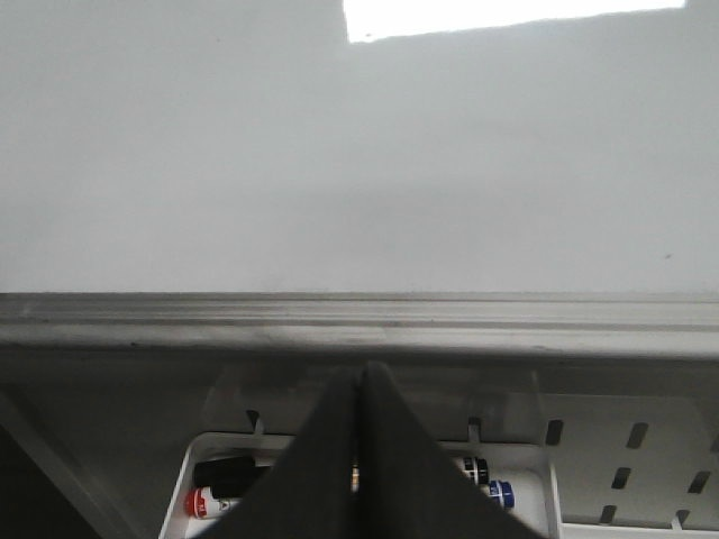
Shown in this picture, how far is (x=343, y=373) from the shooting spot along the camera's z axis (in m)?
0.11

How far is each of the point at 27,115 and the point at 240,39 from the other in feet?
0.29

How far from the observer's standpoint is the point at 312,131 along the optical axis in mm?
201

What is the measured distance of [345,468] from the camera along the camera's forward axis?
0.248 ft

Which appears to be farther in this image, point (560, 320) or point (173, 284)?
point (173, 284)

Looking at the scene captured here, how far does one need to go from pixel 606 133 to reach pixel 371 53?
0.09 m

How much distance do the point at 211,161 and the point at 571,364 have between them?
0.486 ft

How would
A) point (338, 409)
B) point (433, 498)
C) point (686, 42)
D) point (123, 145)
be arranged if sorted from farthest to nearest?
point (123, 145) → point (686, 42) → point (338, 409) → point (433, 498)

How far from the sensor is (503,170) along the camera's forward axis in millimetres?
191

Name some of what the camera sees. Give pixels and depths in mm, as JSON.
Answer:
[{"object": "white tray", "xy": [522, 460], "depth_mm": 305}]

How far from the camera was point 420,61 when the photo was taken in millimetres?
196

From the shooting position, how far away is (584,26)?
18.8 cm

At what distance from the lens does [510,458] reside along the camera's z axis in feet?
1.01

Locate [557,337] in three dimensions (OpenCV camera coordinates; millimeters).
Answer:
(64, 27, 183)

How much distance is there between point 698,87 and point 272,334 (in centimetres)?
16.6

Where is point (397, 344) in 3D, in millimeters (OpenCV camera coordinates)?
(11, 30, 190)

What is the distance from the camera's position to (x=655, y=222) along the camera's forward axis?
0.602 feet

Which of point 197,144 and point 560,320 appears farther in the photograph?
point 197,144
